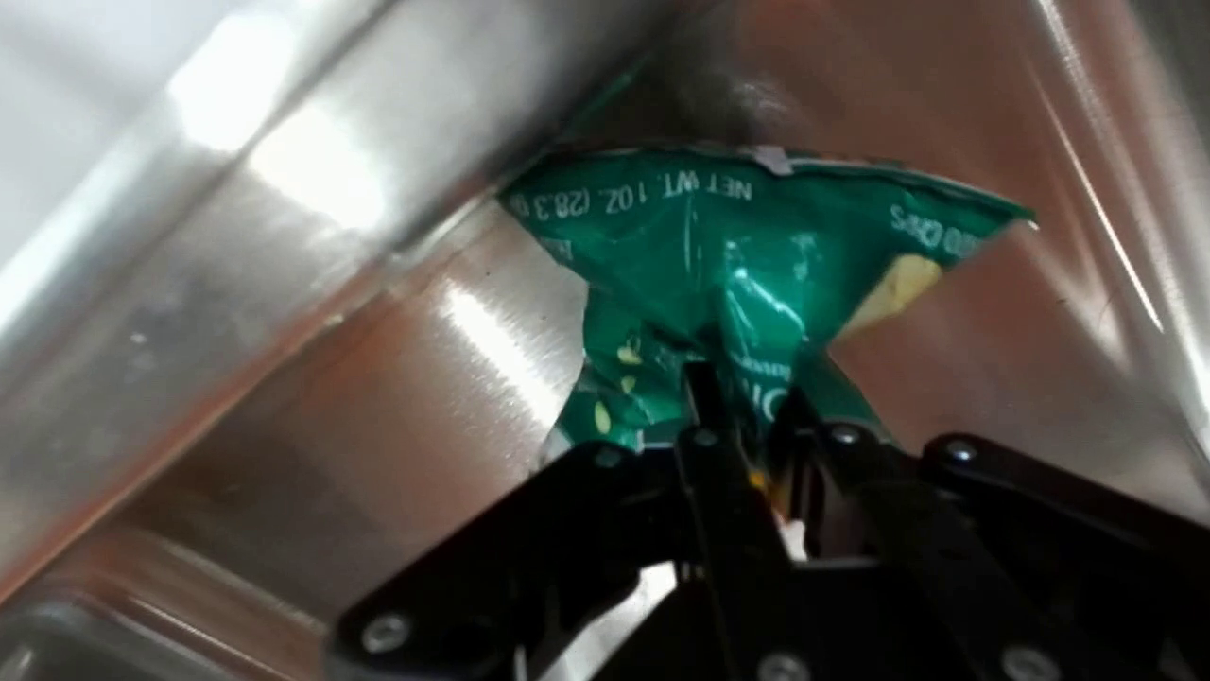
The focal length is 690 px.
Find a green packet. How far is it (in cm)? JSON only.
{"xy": [745, 252], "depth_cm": 13.9}
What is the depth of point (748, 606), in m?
0.08
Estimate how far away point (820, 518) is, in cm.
12.1
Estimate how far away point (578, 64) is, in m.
0.09
